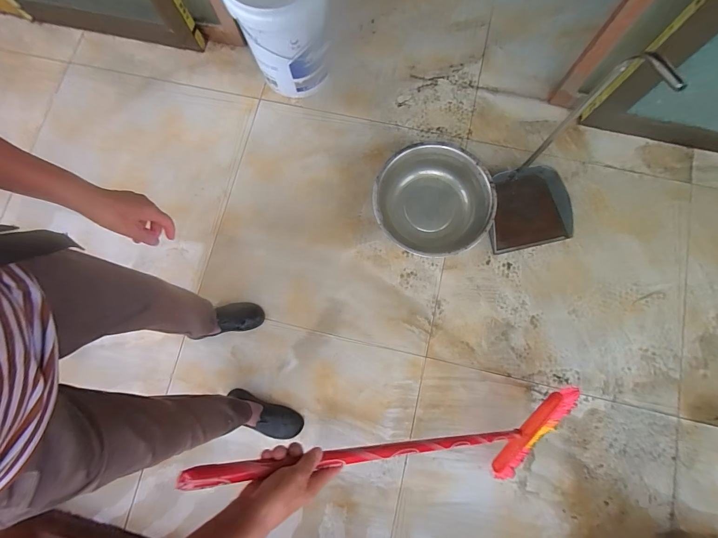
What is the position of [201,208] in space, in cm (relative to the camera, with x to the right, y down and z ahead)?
(-54.8, -20.9, 115.3)

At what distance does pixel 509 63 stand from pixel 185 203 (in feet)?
4.243

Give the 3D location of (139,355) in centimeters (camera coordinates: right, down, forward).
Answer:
(-67.2, 26.4, 101.9)

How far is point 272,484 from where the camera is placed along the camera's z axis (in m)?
0.382

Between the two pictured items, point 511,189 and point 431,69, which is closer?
point 511,189

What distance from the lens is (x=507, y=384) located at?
40.50 inches

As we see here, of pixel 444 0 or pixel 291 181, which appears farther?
pixel 444 0

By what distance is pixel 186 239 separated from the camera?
3.651 feet

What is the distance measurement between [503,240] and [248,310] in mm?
863

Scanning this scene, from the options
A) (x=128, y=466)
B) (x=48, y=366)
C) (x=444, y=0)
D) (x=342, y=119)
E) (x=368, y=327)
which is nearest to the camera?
(x=48, y=366)

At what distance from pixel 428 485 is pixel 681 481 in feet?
2.444

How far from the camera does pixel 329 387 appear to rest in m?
1.042

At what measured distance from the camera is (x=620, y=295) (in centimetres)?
108.8

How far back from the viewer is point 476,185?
105.4 centimetres

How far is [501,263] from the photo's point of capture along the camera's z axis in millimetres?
1103

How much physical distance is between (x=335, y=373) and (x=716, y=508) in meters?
1.192

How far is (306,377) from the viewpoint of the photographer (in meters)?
1.055

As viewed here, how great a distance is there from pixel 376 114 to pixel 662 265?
1090mm

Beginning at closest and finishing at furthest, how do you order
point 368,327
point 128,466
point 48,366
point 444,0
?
point 48,366 < point 128,466 < point 368,327 < point 444,0

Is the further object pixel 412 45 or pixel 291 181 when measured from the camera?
pixel 412 45

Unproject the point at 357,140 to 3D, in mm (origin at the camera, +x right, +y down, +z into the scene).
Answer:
(-4, -457, 1181)

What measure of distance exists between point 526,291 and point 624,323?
32.4cm

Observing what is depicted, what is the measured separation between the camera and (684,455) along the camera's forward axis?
992 millimetres
